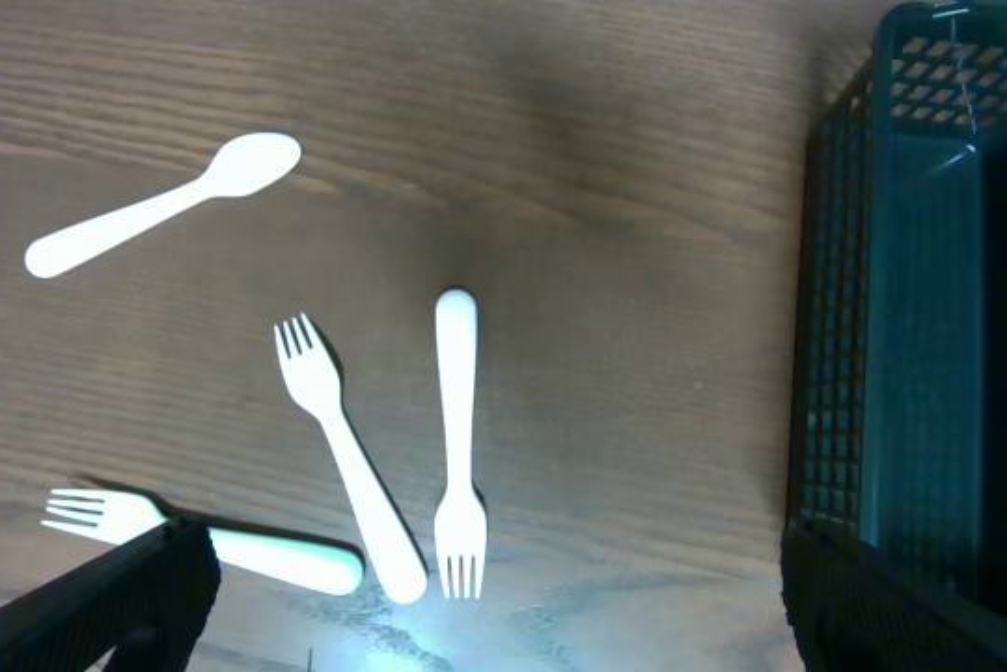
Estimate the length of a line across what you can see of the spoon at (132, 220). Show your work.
Real span: about 16.1 cm
Edges: (31, 272), (294, 140)
Apparent span = sqrt((294 - 31)^2 + (272 - 140)^2) = 294 px
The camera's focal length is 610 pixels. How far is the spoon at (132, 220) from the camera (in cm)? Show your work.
Depth = focal length * real span / apparent span = 610 * 16.1 / 294 = 33.4 cm
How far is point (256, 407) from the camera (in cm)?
32.1
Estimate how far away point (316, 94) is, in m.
0.350
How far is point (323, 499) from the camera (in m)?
0.315
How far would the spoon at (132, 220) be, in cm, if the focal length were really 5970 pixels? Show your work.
Depth = focal length * real span / apparent span = 5970 * 16.1 / 294 = 326.9 cm
